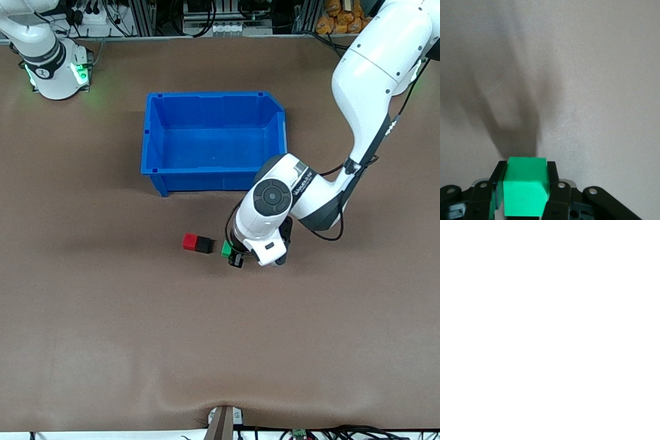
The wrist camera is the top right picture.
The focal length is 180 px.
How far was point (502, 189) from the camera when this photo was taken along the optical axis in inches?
5.19

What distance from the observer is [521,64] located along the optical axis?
0.159 meters

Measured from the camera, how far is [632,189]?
0.217 m

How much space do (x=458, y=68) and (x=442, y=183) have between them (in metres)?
0.131

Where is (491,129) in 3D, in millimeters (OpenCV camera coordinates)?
(-59, 20, 176)

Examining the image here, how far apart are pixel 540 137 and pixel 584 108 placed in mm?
54

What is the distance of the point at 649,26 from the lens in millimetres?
160

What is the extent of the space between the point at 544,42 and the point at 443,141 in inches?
5.43

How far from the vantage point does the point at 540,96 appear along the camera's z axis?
0.171 meters

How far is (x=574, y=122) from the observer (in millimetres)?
183

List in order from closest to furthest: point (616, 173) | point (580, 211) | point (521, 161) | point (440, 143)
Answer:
point (580, 211) → point (521, 161) → point (440, 143) → point (616, 173)

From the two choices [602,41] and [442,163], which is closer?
[602,41]

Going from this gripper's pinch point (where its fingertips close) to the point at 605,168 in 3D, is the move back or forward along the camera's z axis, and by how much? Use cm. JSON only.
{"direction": "forward", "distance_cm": 4.2}

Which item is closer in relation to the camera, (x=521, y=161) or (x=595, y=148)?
(x=521, y=161)

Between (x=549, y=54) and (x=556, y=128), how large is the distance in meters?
0.074

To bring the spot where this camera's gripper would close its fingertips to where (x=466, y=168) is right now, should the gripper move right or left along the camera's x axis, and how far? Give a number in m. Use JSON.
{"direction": "left", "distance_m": 0.069}

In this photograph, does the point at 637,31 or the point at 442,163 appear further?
the point at 442,163

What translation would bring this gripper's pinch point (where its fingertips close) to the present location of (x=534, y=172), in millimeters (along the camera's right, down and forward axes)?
(10, -16, -28)

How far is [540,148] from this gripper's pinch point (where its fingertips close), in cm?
3.7

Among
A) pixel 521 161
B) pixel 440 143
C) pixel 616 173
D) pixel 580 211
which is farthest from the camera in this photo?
pixel 616 173

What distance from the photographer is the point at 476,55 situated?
15.1cm

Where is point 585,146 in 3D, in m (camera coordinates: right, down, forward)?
(0.038, 0.039, 0.194)

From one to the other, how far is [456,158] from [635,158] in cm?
19.5

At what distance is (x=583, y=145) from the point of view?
19.3 centimetres

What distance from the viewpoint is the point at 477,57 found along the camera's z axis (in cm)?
15.2

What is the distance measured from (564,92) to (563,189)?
0.089 m

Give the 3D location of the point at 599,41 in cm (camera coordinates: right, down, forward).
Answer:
(4.3, -6.1, 16.0)
